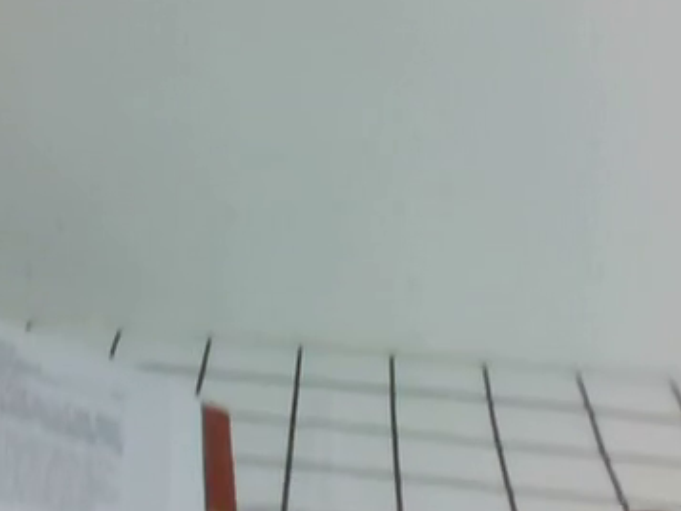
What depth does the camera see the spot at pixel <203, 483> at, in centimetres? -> 48.2 centimetres
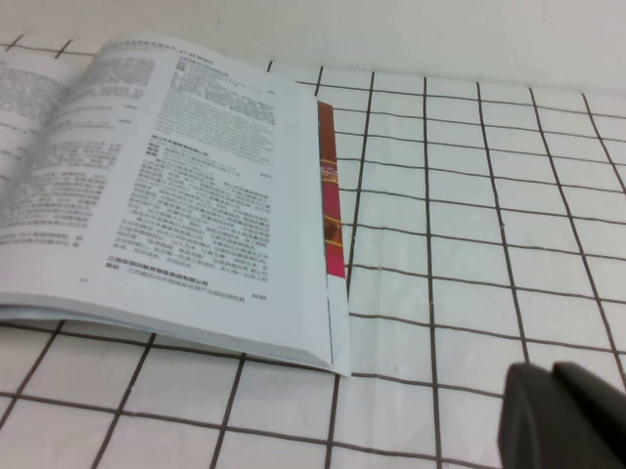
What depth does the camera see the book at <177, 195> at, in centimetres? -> 34.1 centimetres
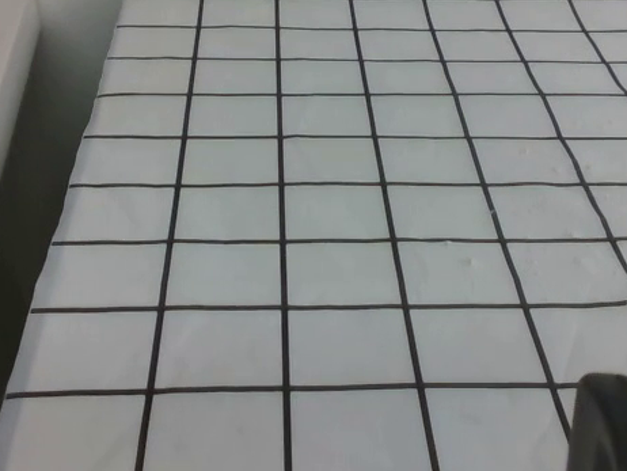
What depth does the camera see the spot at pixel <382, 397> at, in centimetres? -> 30.5 centimetres
